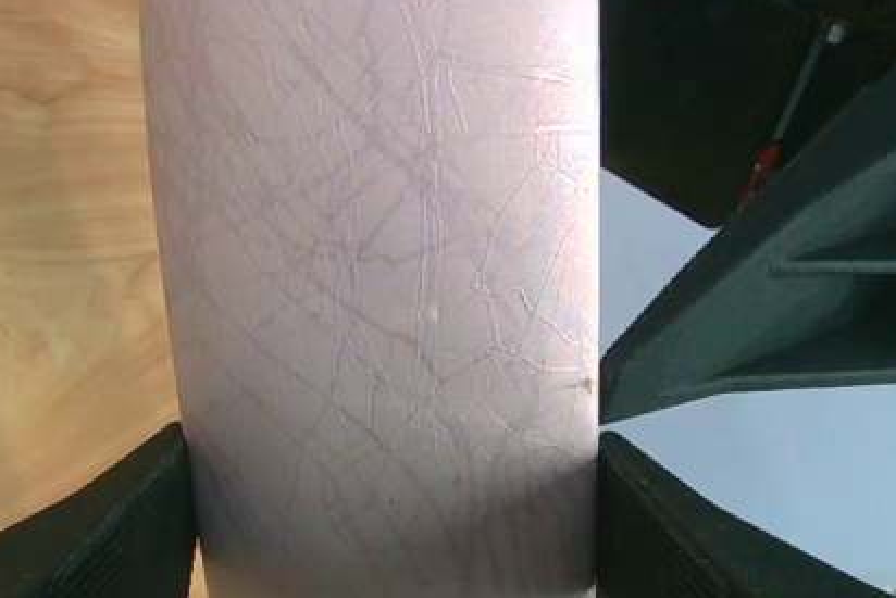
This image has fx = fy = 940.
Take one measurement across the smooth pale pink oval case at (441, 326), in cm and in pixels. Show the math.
Real size: about 5.9 cm
Edges: (171, 331), (597, 324)
Size in pixels = sqrt((597 - 171)^2 + (331 - 324)^2) = 426 px
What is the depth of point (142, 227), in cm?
35.4
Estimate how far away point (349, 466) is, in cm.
12.2
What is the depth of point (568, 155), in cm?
11.9
